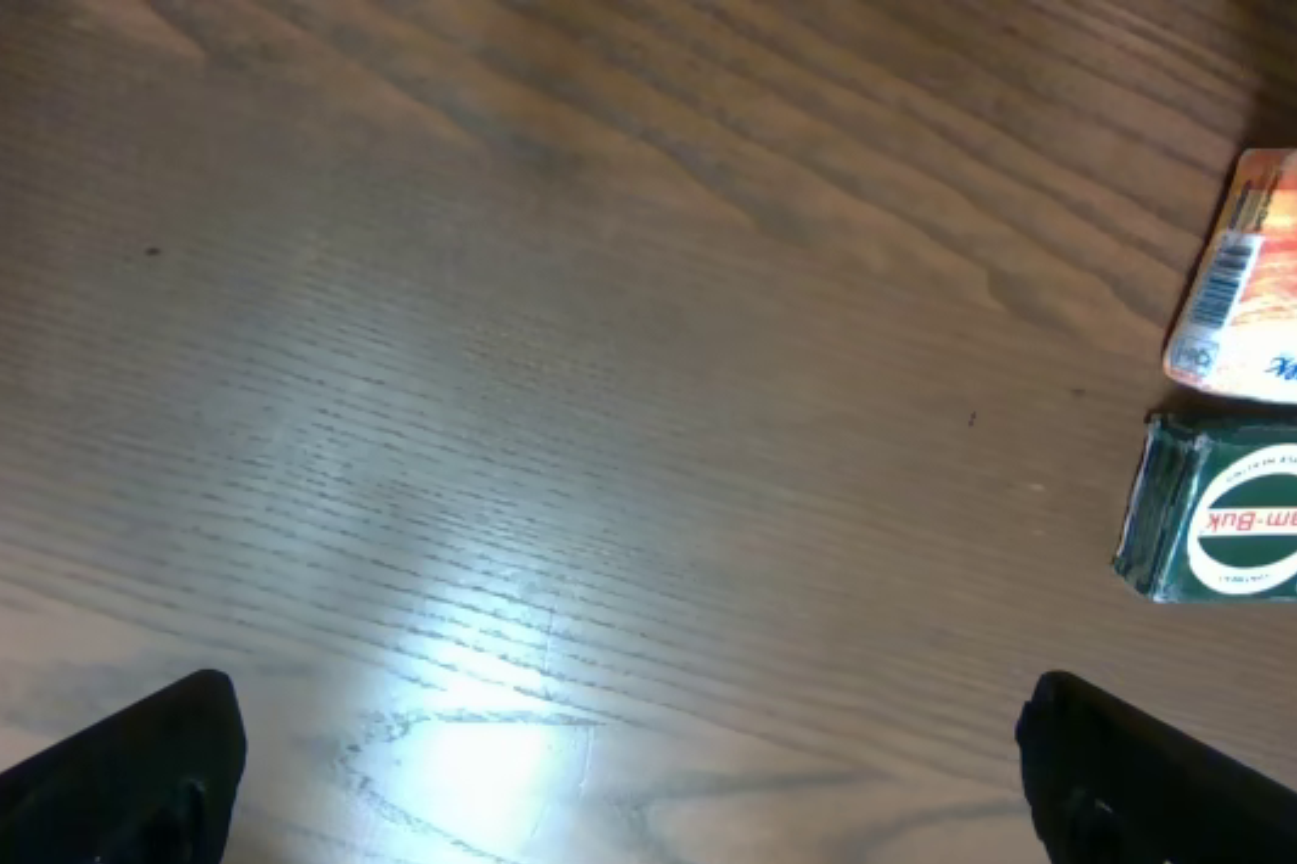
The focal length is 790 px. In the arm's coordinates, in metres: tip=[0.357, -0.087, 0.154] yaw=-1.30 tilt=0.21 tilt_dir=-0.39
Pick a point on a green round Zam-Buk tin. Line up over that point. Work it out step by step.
Green round Zam-Buk tin: at (1266, 517)
Spot straight below the gripper: (554, 397)
Gap right in the image ~ 0.237 m
Gap up in the image ~ -0.040 m
Image right, in the arm's axes = (cos(yaw), sin(yaw)) = (cos(-1.30), sin(-1.30)) = (0.267, -0.964)
Image up, in the arm's axes = (-sin(yaw), cos(yaw)) = (0.964, 0.267)
Move = gap right * image right + gap up * image up = 0.237 * (0.267, -0.964) + (-0.040) * (0.964, 0.267) = (0.025, -0.239) m
Target = tip + move = (0.357, -0.087) + (0.025, -0.239) = (0.382, -0.326) m
Length of the move = sqrt(0.025**2 + (-0.239)**2) = 0.240 m
Lined up to begin with (within 0.02 m)? 0.240 >= 0.02, so no
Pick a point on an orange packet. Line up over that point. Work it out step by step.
Orange packet: at (1288, 276)
Spot straight below the gripper: (554, 397)
Gap right in the image ~ 0.219 m
Gap up in the image ~ 0.041 m
Image right, in the arm's axes = (cos(yaw), sin(yaw)) = (cos(-1.30), sin(-1.30)) = (0.267, -0.964)
Image up, in the arm's axes = (-sin(yaw), cos(yaw)) = (0.964, 0.267)
Move = gap right * image right + gap up * image up = 0.219 * (0.267, -0.964) + 0.041 * (0.964, 0.267) = (0.098, -0.200) m
Target = tip + move = (0.357, -0.087) + (0.098, -0.200) = (0.455, -0.287) m
Length of the move = sqrt(0.098**2 + (-0.200)**2) = 0.223 m
Lined up to begin with (within 0.02 m)? 0.223 >= 0.02, so no
